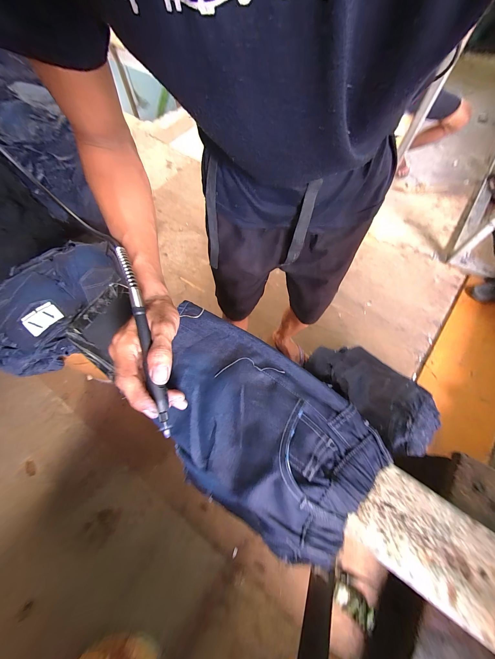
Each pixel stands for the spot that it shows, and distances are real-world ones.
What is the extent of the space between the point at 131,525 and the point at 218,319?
1.139 m

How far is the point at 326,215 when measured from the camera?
454 mm

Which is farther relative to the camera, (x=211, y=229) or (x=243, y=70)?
(x=211, y=229)

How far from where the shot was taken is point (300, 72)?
18.3 cm

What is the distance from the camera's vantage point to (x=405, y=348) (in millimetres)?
1286

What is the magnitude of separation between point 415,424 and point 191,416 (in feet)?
2.789

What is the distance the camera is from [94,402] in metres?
1.288

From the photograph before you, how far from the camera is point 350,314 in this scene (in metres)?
1.378

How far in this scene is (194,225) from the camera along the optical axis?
1.820 m

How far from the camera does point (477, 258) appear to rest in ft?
5.003

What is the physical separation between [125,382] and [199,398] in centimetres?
10.2

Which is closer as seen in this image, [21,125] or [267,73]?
[267,73]

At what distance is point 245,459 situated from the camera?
27.7cm

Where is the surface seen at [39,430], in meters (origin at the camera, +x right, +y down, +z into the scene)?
(-1.015, 0.494, 1.177)

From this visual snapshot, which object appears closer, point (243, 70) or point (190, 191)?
point (243, 70)

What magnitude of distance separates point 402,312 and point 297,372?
1.370 metres

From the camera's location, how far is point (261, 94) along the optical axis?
7.97 inches

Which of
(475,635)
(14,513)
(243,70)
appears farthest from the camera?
(14,513)

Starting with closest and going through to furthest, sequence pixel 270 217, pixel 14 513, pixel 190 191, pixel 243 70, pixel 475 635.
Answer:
pixel 243 70, pixel 475 635, pixel 270 217, pixel 14 513, pixel 190 191

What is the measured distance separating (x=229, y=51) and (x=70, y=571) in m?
1.611

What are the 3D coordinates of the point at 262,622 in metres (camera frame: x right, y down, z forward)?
(0.055, 1.057, 0.869)

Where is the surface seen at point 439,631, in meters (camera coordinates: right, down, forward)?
(0.200, 0.315, 0.251)

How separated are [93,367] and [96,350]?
810 millimetres
